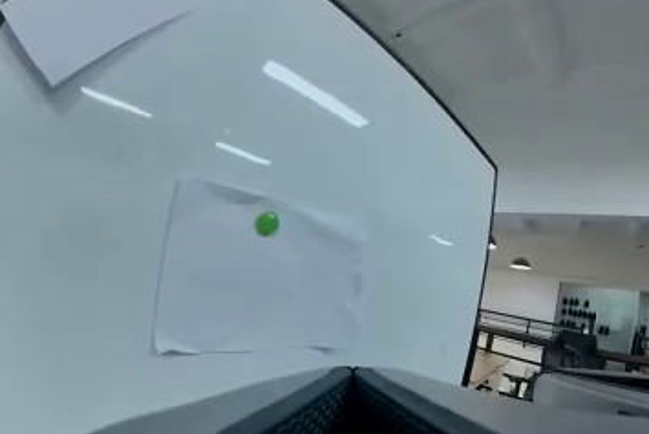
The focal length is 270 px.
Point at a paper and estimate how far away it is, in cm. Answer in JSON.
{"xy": [256, 293], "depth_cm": 34.4}
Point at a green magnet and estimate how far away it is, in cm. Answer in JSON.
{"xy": [265, 224], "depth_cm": 35.4}
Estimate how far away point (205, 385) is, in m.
0.291
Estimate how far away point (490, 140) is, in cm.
319.7
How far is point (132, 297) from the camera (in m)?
0.241
